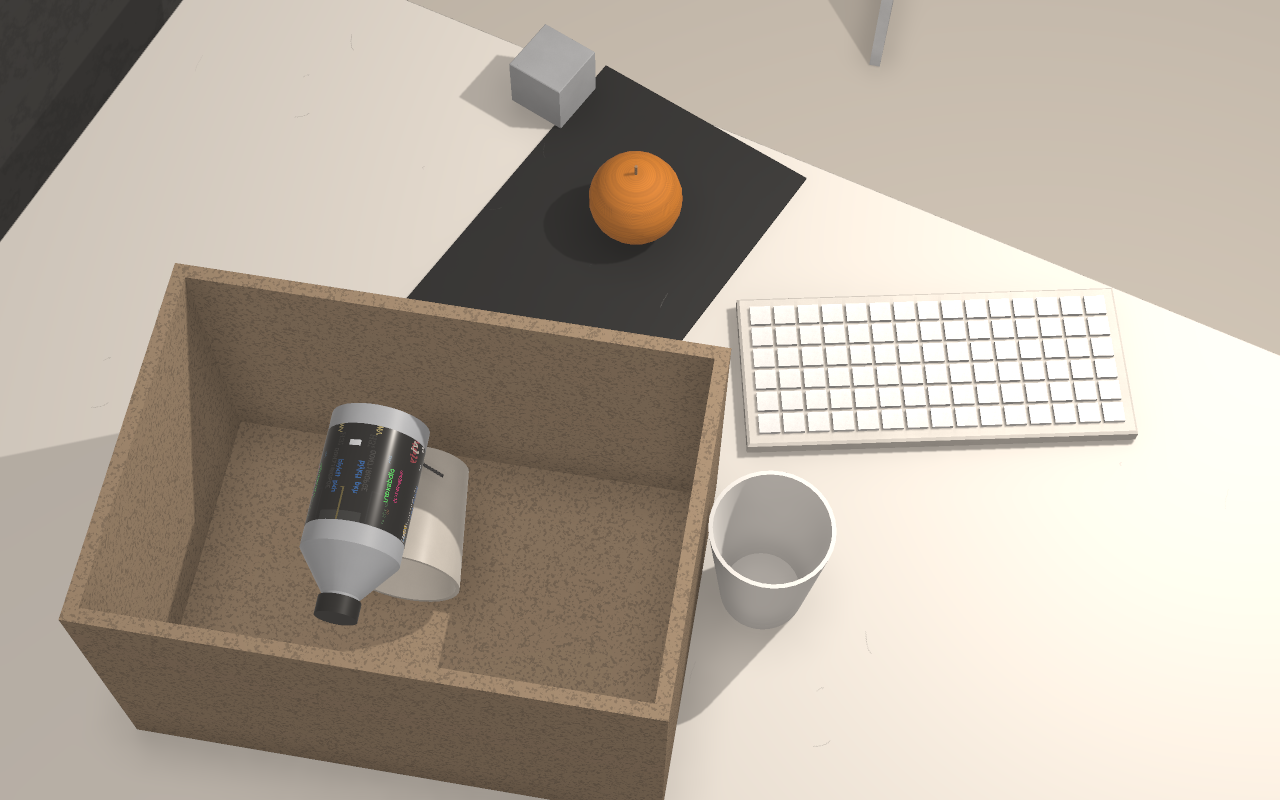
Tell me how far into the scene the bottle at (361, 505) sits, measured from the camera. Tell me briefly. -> Maybe 1.30 metres.
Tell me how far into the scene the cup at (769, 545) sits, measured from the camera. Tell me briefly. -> Maybe 1.44 metres.
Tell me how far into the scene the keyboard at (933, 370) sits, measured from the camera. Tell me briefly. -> Maybe 1.51 metres.
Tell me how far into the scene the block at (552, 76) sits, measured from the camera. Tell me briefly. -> Maybe 1.59 metres.
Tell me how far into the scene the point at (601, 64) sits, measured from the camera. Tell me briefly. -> Maybe 2.56 metres.
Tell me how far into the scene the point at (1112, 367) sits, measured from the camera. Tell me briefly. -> Maybe 1.51 metres.
